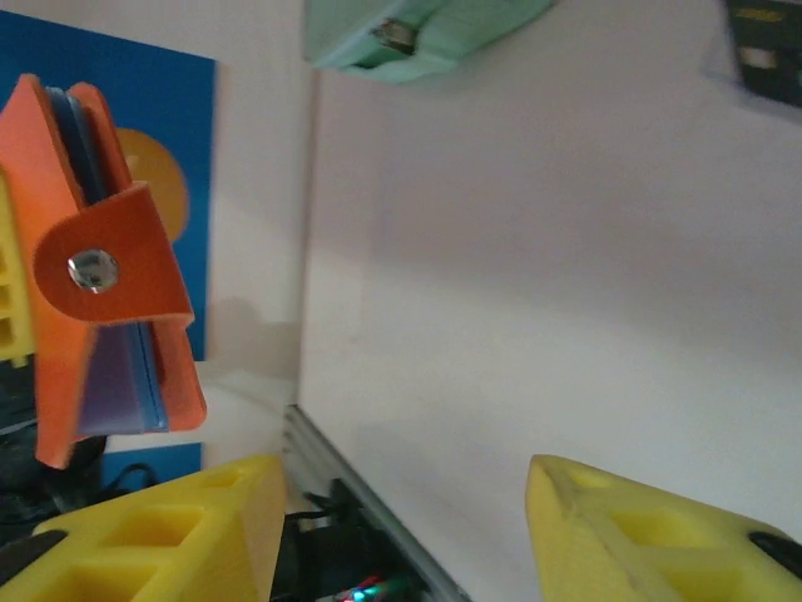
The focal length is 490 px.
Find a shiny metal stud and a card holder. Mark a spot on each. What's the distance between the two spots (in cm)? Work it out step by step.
Shiny metal stud: at (92, 264), depth ~ 11.6 cm
Card holder: at (139, 282), depth ~ 12.2 cm
Gap across the image ~ 1.0 cm
Depth gap = 12.2 - 11.6 = 0.6 cm
Straight-line distance = sqrt(gap across the image**2 + depth gap**2) = sqrt(1.0**2 + 0.6**2) = 1.2 cm
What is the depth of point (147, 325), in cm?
13.4
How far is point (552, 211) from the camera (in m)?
0.30
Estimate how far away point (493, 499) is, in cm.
34.4
